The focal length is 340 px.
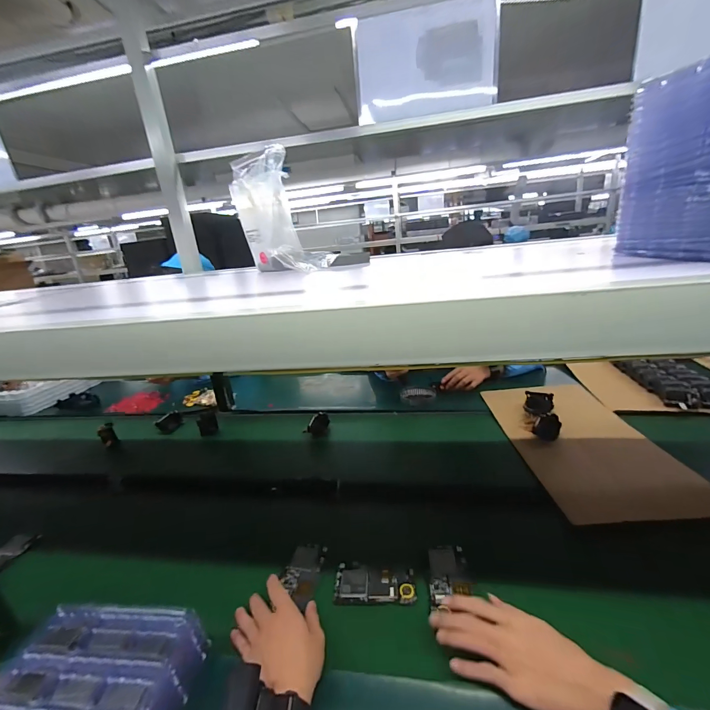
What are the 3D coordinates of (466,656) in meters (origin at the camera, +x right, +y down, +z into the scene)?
(0.133, 0.358, 0.401)

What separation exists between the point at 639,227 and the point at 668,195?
44mm

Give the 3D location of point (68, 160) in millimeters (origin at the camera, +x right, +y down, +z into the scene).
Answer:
(-951, -646, 1120)

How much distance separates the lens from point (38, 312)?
0.74 meters

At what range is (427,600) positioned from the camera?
0.50 meters

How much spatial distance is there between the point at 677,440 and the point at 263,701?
1.05 m

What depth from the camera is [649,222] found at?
0.35 meters

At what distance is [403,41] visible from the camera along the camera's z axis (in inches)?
29.26

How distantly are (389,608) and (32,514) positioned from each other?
81.2 cm

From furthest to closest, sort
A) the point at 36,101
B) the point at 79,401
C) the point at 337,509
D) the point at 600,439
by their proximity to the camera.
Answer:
the point at 79,401
the point at 36,101
the point at 600,439
the point at 337,509

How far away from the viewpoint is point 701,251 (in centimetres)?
30.1

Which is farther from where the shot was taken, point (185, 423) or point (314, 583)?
point (185, 423)

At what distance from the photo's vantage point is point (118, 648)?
416mm

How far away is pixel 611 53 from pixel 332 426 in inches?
44.04

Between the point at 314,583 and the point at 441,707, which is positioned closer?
the point at 441,707

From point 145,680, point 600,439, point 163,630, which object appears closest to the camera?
point 145,680

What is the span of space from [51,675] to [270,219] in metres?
0.74

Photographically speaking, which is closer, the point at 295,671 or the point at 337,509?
the point at 295,671

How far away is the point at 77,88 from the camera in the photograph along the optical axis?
3.545 feet

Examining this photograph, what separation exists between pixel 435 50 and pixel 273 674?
1.12m

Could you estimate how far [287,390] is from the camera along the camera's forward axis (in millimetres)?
1324

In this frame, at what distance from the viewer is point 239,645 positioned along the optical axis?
45.7 cm

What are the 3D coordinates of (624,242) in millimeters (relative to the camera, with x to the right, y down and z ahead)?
(315, -131, 394)
